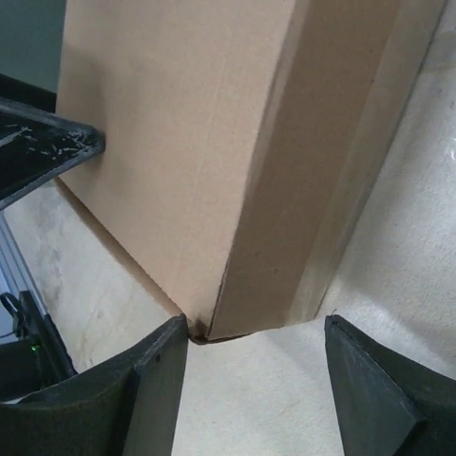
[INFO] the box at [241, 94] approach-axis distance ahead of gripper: 3.5 cm
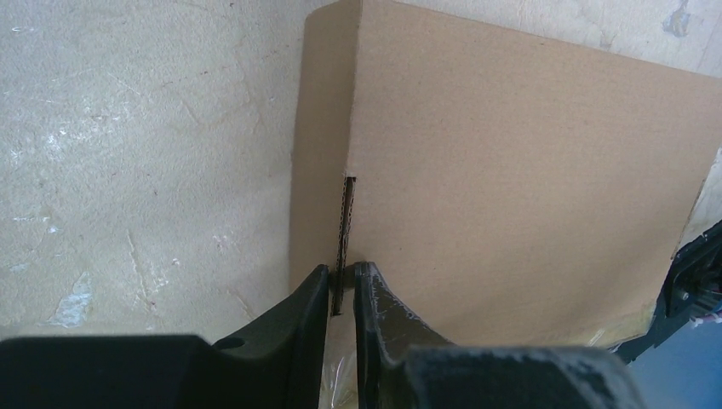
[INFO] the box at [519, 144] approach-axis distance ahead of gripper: 4.6 cm
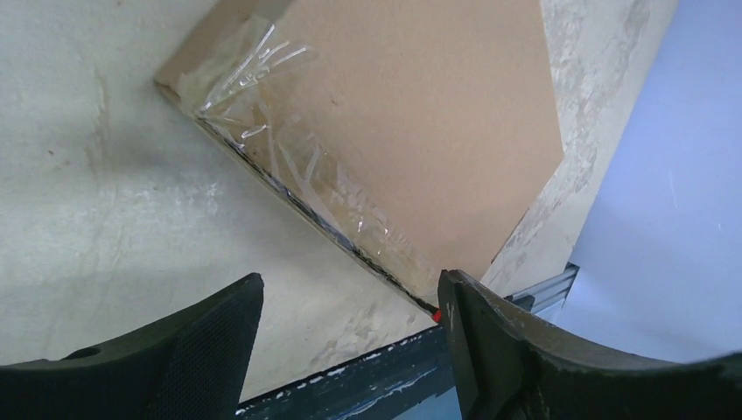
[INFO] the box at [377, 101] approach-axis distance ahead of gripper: 6.9 cm
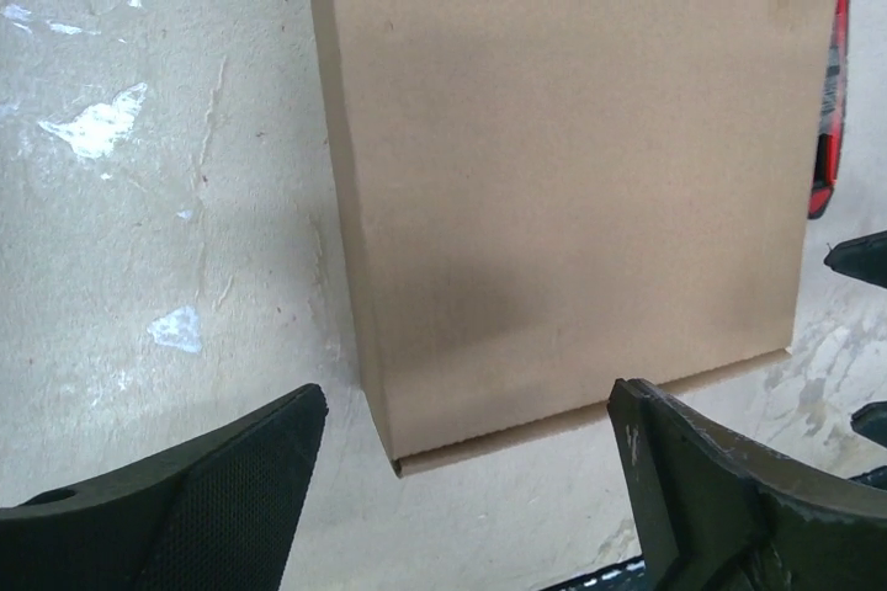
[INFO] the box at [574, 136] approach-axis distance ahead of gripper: 6.6 cm
